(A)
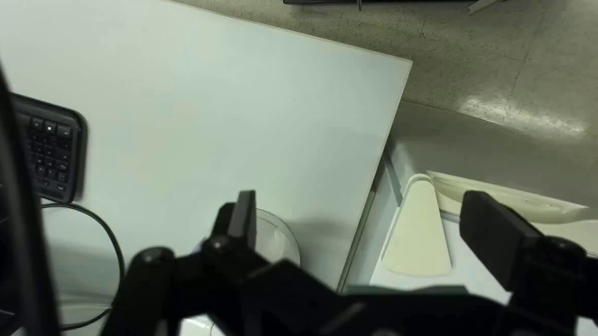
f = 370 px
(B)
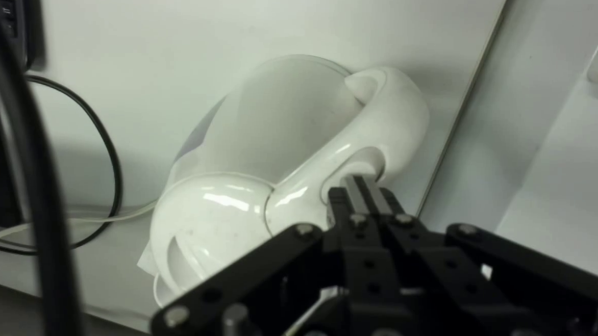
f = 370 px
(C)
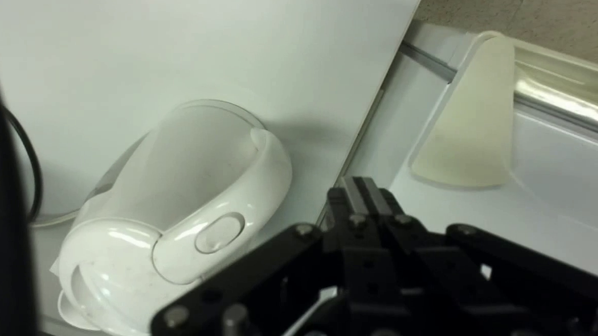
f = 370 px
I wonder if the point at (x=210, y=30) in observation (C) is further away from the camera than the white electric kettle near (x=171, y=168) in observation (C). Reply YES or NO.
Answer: YES.
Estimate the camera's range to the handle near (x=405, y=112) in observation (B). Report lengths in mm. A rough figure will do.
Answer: 183 millimeters.
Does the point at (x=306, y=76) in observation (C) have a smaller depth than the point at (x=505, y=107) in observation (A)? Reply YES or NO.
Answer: YES.
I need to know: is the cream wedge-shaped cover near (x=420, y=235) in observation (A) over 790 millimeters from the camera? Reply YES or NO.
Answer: NO.
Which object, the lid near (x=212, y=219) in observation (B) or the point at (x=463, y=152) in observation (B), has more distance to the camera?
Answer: The point at (x=463, y=152) in observation (B).
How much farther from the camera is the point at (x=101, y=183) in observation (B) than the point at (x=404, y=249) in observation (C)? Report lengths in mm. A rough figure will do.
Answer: 384 millimeters.
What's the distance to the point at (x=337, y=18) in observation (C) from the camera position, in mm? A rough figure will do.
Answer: 385 millimeters.
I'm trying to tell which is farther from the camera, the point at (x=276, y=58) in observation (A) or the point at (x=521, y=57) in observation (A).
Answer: The point at (x=521, y=57) in observation (A).
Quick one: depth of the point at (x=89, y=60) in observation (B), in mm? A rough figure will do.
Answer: 425 millimeters.
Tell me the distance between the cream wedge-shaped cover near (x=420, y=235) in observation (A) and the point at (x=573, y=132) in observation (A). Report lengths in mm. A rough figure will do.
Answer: 1018 millimeters.
